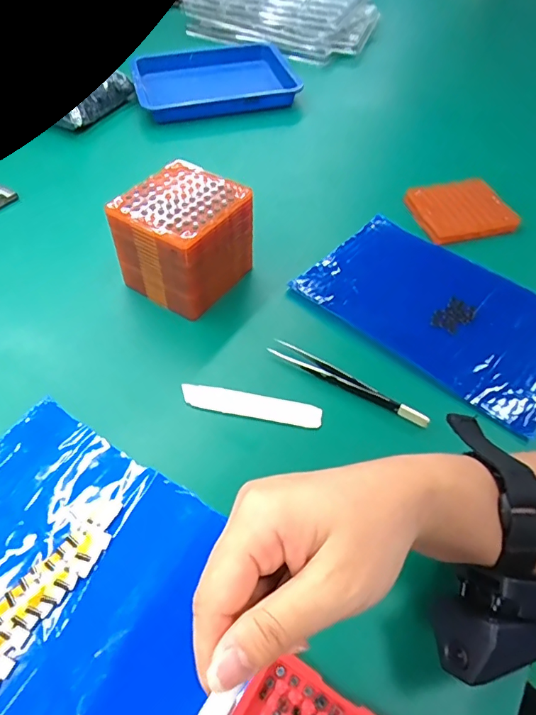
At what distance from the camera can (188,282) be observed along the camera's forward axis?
362 millimetres

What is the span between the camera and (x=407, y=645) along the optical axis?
257mm

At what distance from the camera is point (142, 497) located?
0.297 metres

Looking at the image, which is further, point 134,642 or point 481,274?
point 481,274

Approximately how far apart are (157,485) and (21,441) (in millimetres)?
103

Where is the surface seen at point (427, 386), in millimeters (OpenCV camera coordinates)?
(122, 23, 356)

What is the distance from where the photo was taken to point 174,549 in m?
0.281

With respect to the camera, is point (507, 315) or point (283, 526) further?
point (507, 315)

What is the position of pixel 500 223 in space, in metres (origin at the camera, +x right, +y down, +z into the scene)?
(0.234, -0.135, 0.469)

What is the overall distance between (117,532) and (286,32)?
76.8 cm

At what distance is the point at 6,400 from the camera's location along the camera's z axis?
353 mm

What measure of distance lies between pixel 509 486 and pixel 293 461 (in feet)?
0.451

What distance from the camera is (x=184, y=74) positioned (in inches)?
25.64

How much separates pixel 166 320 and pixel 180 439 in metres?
0.119

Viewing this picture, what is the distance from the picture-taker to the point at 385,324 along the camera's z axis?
15.30 inches

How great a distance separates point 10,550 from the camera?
28.0 cm

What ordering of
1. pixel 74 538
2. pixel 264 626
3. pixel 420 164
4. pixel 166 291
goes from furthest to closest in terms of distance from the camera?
pixel 420 164 > pixel 166 291 > pixel 74 538 > pixel 264 626

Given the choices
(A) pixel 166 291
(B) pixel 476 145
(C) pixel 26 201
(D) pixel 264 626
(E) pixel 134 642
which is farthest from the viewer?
(B) pixel 476 145

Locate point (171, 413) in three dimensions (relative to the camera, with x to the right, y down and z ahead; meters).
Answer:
(-0.069, 0.041, 0.335)

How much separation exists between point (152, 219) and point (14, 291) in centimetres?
16.2

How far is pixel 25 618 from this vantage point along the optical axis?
0.255 m

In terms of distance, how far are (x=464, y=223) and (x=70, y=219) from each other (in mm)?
400
